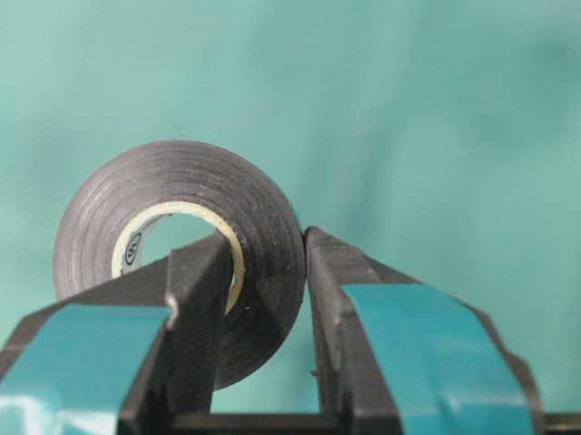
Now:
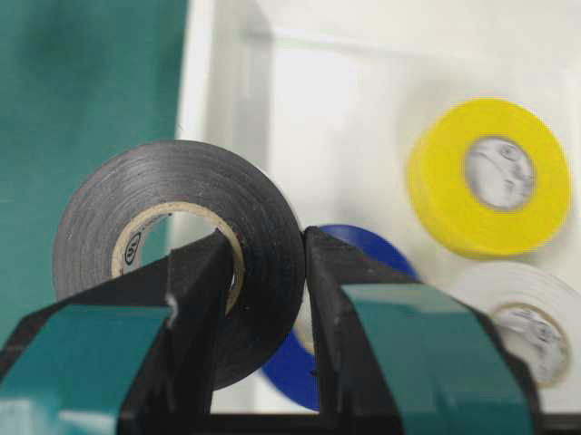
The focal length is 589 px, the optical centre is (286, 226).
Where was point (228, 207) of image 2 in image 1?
moved
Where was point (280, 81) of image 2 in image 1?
out of view
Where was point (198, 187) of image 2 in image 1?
moved
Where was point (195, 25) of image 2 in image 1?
out of view
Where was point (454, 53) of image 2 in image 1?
out of view
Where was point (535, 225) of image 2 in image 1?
out of view
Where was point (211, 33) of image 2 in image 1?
out of view
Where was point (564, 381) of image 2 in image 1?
out of view
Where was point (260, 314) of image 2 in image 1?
moved
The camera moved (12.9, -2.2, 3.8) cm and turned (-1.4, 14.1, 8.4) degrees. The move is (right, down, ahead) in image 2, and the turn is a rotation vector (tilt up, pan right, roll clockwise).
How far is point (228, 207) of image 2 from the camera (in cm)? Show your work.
In image 1: it moved, so can't triangulate
Depth ≈ 15.3 cm
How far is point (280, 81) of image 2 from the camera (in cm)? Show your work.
In image 1: out of view, so can't triangulate
Depth ≈ 27.5 cm
